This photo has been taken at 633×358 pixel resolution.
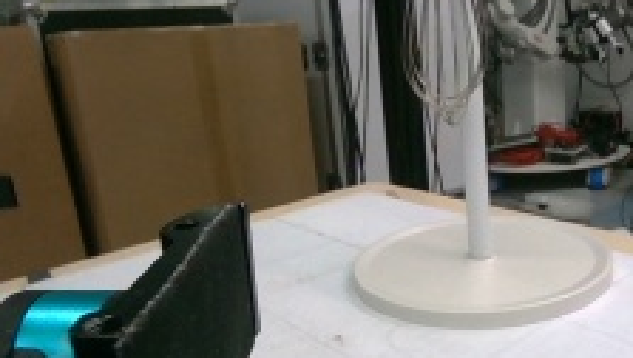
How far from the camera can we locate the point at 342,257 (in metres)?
0.56

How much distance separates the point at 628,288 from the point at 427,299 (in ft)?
0.49

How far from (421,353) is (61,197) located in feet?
6.04

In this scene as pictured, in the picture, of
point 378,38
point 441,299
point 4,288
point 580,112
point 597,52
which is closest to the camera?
point 441,299

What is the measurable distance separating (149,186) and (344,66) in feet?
2.73

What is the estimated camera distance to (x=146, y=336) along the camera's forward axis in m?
0.07

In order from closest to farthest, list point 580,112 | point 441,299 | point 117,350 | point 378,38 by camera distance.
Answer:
1. point 117,350
2. point 441,299
3. point 378,38
4. point 580,112

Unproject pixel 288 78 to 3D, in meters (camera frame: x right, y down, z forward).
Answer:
(-0.092, -0.360, 2.285)

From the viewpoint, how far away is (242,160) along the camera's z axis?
2.23 m

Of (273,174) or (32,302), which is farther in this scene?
(273,174)

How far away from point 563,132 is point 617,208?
1.884 feet

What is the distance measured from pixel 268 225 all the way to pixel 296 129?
1.65 m

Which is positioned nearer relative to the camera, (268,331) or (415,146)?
(268,331)

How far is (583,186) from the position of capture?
304.8 centimetres

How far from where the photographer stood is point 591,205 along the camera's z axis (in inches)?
107.07

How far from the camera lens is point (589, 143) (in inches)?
122.94

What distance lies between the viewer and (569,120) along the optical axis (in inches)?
143.06

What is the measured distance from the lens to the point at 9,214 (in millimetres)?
1963

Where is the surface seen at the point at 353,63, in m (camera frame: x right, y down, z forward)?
(0.112, -0.331, 1.809)

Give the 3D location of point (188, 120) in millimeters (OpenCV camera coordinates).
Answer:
(-401, -185, 2106)

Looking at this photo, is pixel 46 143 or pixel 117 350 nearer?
pixel 117 350

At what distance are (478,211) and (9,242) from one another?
181.7cm

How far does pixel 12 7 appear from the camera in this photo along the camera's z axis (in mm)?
2449
